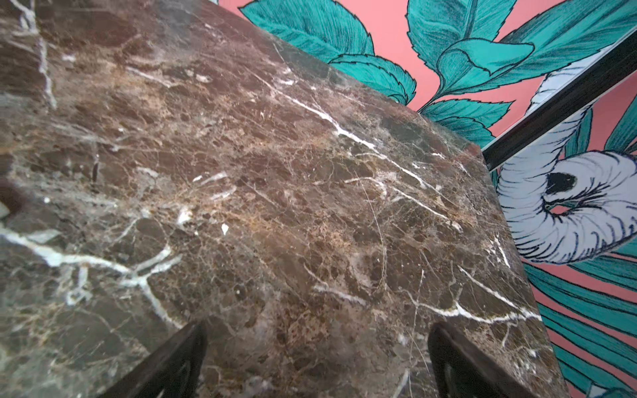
the surface at (113, 367) range from camera (cm) = 11.9
the surface at (377, 22) vs the surface at (303, 236) nearer camera = surface at (303, 236)
viewer distance to the surface at (345, 153) (cm) = 27.7
the surface at (313, 25) vs the surface at (308, 326) depth delta (cm) = 21.0
the surface at (345, 153)–the surface at (113, 367) distance (cm) = 25.7
the surface at (496, 216) distance to camera (cm) = 32.9
real distance the surface at (496, 216) to the surface at (377, 22) (cm) = 33.6
